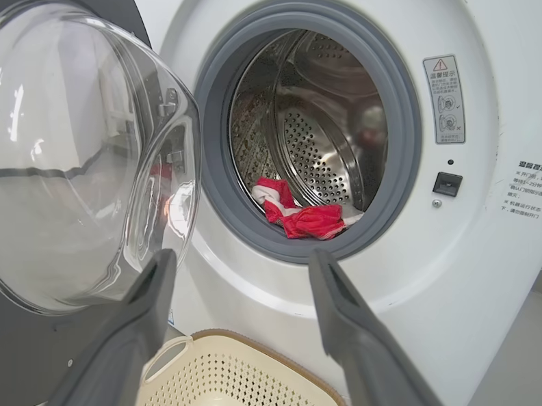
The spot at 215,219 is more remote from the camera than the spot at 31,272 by 13 in.
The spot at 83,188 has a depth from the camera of 10 in.
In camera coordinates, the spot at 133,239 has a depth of 12 in.
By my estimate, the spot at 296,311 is 20 in from the camera.
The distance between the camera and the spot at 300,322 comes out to 20 in.
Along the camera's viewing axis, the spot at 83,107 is 10 in out.
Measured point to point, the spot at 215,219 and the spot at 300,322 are 8 in apart.
